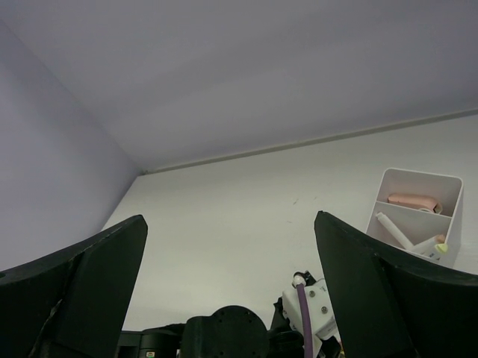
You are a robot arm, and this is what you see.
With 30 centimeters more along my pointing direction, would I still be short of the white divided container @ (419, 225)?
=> No
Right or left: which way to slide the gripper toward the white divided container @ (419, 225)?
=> Right
